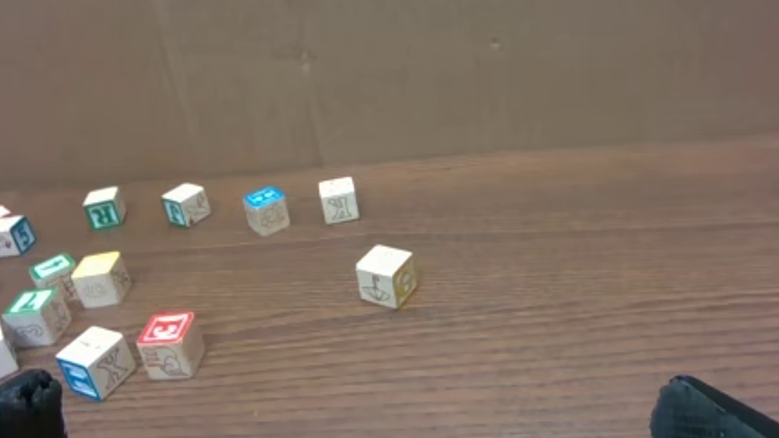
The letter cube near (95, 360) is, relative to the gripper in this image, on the left.
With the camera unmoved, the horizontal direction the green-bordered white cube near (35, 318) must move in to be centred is right.
